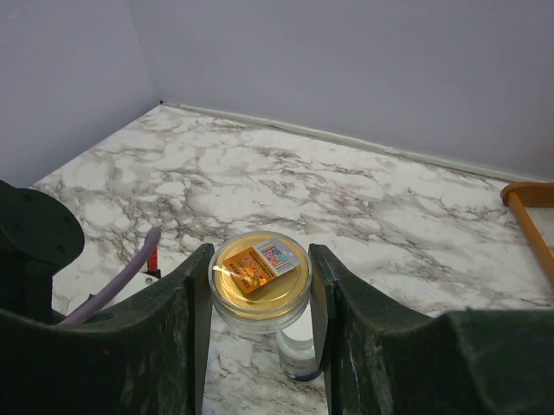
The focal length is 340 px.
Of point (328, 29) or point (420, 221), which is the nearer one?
point (420, 221)

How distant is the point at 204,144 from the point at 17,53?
362 millimetres

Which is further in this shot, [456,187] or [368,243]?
[456,187]

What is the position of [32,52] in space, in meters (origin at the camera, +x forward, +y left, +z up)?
(0.625, 0.457, 0.291)

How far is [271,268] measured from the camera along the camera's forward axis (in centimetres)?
12.9

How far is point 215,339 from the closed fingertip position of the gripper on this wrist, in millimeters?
285

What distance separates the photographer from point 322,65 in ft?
2.088

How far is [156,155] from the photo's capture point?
696 millimetres

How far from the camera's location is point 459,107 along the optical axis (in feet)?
1.854

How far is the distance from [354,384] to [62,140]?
32.36 inches

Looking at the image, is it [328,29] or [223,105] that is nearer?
[328,29]

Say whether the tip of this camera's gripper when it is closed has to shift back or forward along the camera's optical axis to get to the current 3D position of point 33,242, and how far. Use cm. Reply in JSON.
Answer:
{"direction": "forward", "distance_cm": 4.8}

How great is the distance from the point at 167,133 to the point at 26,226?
0.596 meters

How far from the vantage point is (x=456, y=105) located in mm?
564

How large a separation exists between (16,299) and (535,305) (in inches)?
20.09

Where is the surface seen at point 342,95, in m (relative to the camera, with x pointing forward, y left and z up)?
(0.655, -0.123, 0.219)

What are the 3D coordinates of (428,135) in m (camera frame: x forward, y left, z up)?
(0.622, -0.276, 0.136)

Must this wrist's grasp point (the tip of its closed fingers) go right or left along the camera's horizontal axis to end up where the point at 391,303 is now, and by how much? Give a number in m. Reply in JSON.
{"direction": "right", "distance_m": 0.034}

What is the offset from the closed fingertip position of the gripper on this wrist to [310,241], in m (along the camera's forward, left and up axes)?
(0.350, -0.053, -0.029)

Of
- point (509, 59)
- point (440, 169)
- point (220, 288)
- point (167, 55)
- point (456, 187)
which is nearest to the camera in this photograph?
point (220, 288)

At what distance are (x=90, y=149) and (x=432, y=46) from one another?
2.265 ft

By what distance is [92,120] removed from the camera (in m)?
0.765

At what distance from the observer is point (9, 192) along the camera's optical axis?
20.2cm

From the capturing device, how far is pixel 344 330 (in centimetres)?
7.9

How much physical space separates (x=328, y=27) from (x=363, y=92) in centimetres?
12.9

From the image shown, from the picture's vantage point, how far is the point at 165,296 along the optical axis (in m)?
0.089

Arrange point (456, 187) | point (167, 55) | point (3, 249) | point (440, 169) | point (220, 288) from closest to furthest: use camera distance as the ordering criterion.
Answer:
point (220, 288)
point (3, 249)
point (456, 187)
point (440, 169)
point (167, 55)
